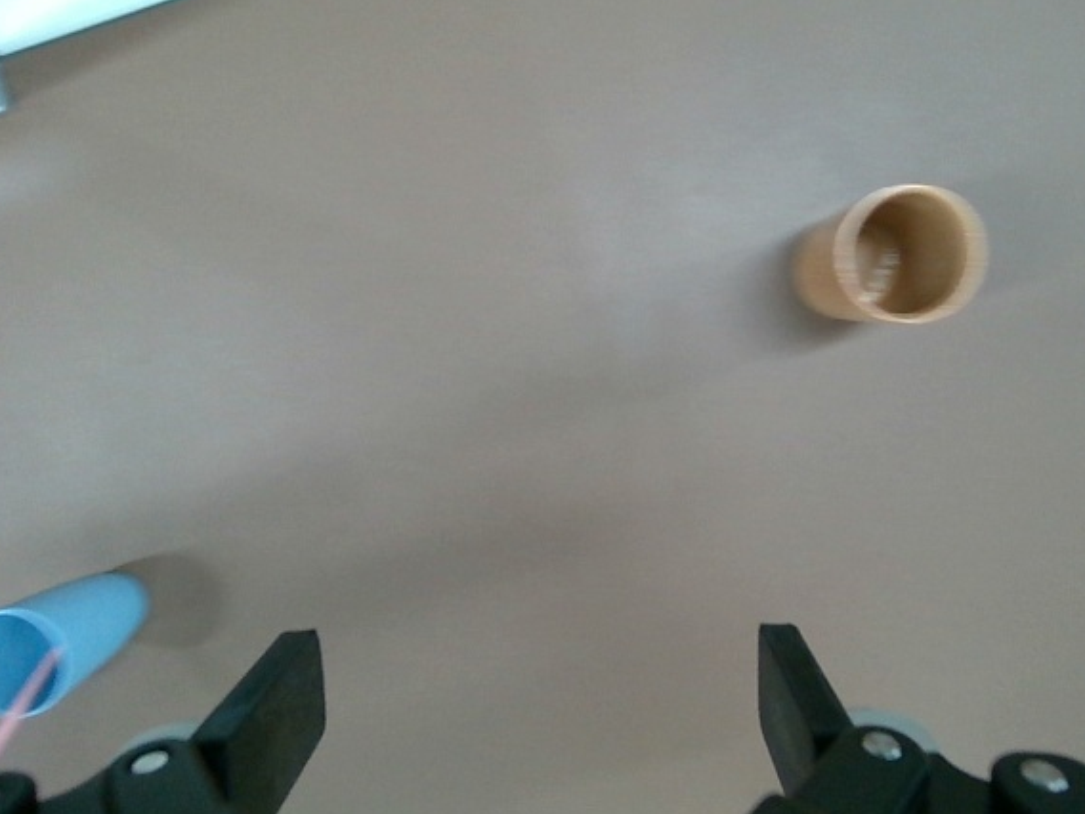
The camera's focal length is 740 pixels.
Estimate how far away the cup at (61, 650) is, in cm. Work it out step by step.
Real size ≈ 7.3 cm
Endpoints: (39, 593), (76, 687)
Apparent size = √((76 - 39)² + (687 - 593)²) = 101 px
Depth = focal length · real size / apparent size = 740 · 7.3 / 101 = 53.5 cm
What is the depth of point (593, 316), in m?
0.57
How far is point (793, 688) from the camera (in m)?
0.12
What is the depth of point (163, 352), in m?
0.59
